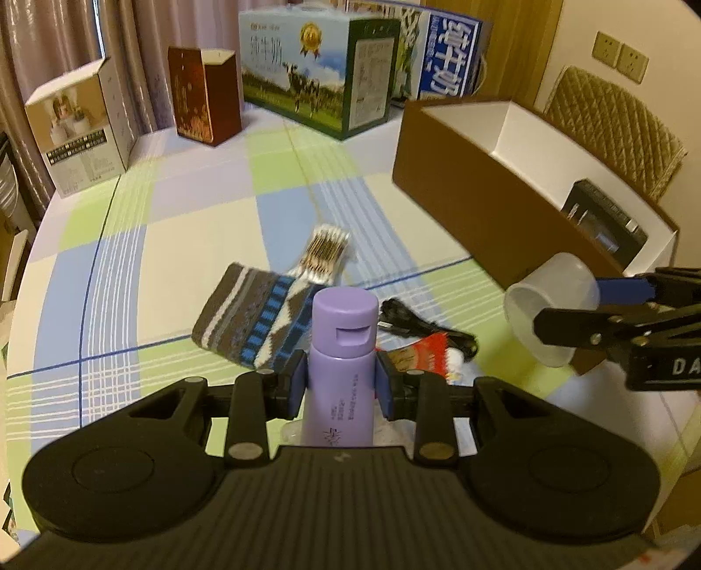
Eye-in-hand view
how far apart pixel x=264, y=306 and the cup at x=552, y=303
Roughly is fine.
8 inches

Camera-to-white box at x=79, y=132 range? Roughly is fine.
13 inches

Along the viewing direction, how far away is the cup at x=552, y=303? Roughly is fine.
6 inches

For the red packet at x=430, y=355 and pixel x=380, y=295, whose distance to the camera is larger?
Pixel x=380, y=295

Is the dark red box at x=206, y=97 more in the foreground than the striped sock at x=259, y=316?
No

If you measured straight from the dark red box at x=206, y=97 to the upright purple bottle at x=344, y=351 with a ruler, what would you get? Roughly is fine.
18 inches

